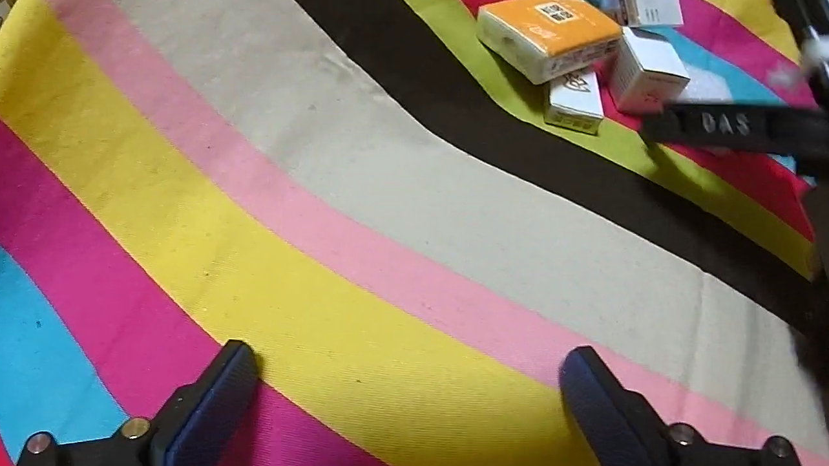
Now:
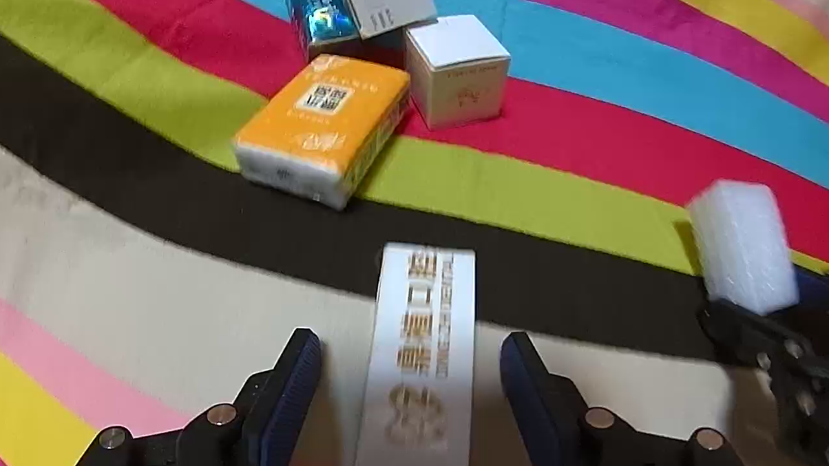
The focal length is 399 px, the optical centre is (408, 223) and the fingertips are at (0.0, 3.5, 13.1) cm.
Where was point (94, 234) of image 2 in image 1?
[395, 126]
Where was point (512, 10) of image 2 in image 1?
[712, 65]
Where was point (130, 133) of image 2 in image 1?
[436, 56]
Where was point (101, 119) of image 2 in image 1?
[414, 37]
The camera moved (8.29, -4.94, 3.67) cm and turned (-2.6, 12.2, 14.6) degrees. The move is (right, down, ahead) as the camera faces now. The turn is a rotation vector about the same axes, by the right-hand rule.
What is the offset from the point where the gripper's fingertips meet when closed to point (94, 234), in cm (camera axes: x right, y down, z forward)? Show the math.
In image 1: (395, 126)
Lens distortion: too large to triangulate
Depth by eye ≈ 13.7 cm
Right of the camera ≈ -14.0 cm
Down from the camera ≈ 0.5 cm
Offset = (right, down, depth) − fingertips = (-14.0, 0.5, 13.7) − (0.0, 3.5, 13.1) = (-14.0, -3.0, 0.6) cm
Between the fingers? no
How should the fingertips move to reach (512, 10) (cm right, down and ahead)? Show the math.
In image 1: (712, 65)
Lens distortion: too large to triangulate
Depth by eye ≈ 22.6 cm
Right of the camera ≈ 6.8 cm
Down from the camera ≈ -13.9 cm
Offset = (right, down, depth) − fingertips = (6.8, -13.9, 22.6) − (0.0, 3.5, 13.1) = (6.8, -17.4, 9.5) cm
Between the fingers? no
